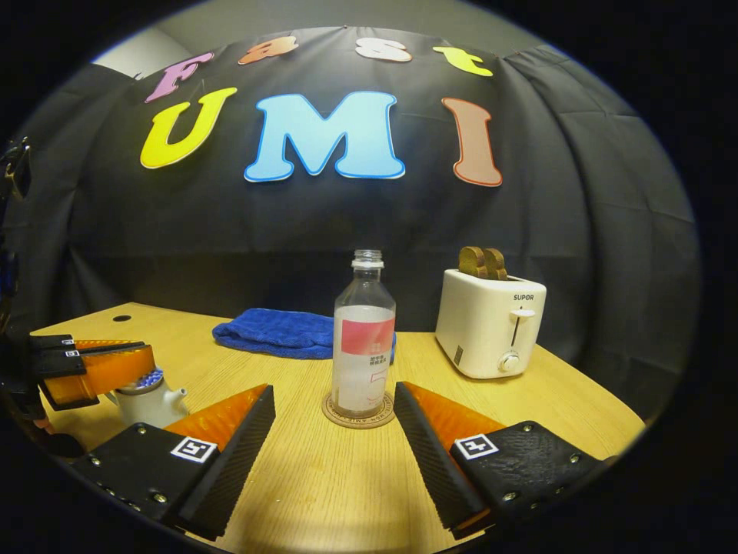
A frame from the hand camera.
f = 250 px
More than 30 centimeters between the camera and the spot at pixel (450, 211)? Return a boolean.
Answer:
true
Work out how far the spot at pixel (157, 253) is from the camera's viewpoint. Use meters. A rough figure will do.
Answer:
Roughly 0.46 meters.
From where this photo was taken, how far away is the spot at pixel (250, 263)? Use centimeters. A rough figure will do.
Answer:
That's 48 centimeters.
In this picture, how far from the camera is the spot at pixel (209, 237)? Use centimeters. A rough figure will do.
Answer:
It's 46 centimeters away.
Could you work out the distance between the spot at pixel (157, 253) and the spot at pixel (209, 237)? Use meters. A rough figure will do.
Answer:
0.19 meters
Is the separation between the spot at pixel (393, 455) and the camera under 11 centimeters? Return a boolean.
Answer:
false
